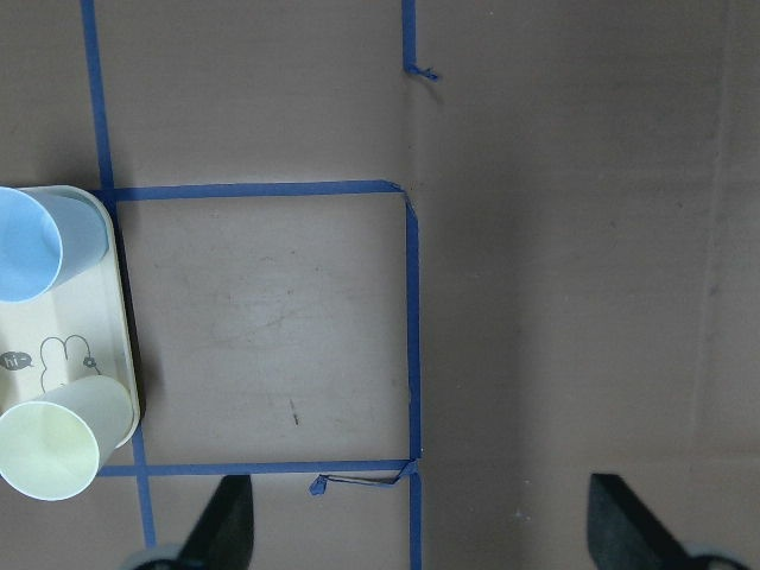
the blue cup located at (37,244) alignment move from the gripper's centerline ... 28.8 cm to the left, 6.0 cm up
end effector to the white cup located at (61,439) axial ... 27.6 cm
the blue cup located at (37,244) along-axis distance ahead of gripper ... 28.1 cm
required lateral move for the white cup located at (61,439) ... Left
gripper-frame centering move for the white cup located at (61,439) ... 27.7 cm to the left, 9.9 cm down
